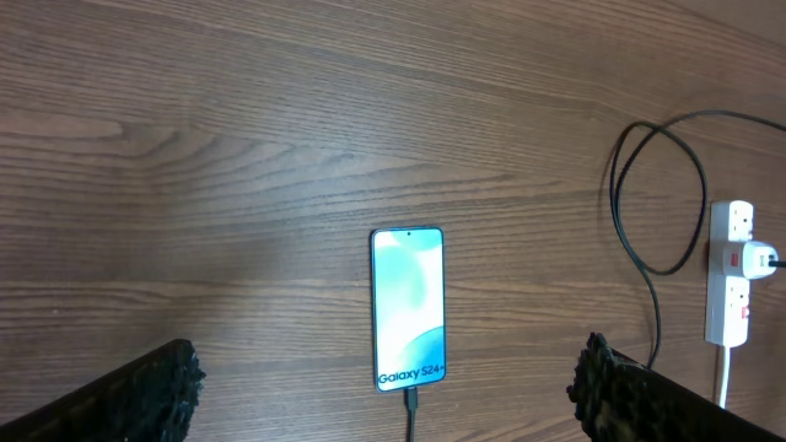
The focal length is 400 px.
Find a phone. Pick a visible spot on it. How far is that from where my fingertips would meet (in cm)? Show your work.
Where the fingertips would meet: at (389, 363), depth: about 9.5 cm
Phone: at (408, 263), depth: about 39.1 cm
Ahead = object depth - fingertip depth = 39.1 - 9.5 = 29.6 cm
Right of the fingertips: about 1.5 cm
Down from the fingertips: about 0.7 cm
Total distance = sqrt(ahead^2 + right^2 + down^2) = sqrt(29.6^2 + 1.5^2 + 0.7^2) = 29.6 cm
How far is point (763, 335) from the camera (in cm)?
63.2
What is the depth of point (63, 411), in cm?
6.1
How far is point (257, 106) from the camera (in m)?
0.346
